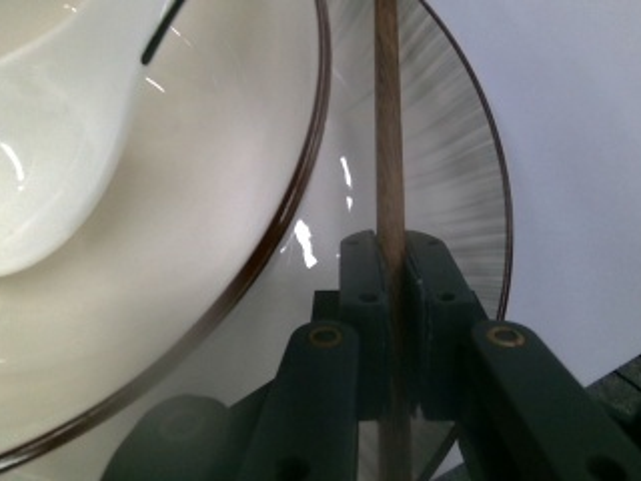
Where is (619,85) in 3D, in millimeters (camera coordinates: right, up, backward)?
(103, 53, -142)

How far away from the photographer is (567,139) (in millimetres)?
138

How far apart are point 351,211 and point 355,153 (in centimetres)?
1.6

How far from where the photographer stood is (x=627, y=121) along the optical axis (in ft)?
0.46

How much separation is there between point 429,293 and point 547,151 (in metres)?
0.09

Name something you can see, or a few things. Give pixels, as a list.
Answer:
- stick [387, 121]

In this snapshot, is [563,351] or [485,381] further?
[563,351]

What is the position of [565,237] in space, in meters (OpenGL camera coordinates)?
(0.078, 0.001, -0.133)

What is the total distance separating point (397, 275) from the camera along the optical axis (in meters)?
0.10

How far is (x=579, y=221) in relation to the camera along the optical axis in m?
0.13

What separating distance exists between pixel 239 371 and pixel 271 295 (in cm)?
2.1

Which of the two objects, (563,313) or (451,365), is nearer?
(451,365)

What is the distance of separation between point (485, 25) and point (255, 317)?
12.2cm

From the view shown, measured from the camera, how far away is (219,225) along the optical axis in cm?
12.5

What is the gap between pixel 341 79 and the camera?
0.12m

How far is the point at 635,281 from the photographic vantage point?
0.13 metres

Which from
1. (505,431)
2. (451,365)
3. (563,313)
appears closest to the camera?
(505,431)

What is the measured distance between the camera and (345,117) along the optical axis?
116 millimetres
